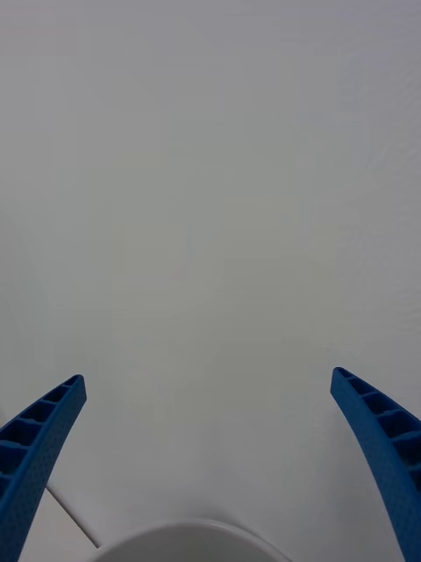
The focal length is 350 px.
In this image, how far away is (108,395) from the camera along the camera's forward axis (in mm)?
347

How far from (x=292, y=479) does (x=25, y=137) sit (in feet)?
1.24

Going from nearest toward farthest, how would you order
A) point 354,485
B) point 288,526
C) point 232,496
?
point 354,485 → point 288,526 → point 232,496

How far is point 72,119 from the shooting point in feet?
0.95

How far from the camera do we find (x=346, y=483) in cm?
20.0

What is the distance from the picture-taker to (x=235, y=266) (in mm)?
221

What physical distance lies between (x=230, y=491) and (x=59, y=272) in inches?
10.20

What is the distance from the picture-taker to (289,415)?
0.22m

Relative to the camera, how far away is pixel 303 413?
21.0 centimetres

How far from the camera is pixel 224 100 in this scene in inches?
8.15

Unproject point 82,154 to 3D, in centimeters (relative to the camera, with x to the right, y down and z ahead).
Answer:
(-10.4, -10.9, 28.9)

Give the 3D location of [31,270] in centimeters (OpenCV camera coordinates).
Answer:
(-20.2, -1.6, 39.3)

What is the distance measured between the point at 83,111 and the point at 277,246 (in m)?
0.20

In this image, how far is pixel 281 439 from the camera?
0.734 ft

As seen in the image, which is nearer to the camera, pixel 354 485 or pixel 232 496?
pixel 354 485

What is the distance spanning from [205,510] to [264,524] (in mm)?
58

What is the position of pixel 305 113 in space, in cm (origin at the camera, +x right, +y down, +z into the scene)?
(5.3, -9.1, 18.2)

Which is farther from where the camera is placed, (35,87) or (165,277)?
(35,87)

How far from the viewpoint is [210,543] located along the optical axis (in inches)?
10.53

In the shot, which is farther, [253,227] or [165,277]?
[165,277]

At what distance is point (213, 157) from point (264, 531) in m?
0.27

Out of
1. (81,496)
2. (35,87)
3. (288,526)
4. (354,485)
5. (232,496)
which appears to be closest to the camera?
(354,485)

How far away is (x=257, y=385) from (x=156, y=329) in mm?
94
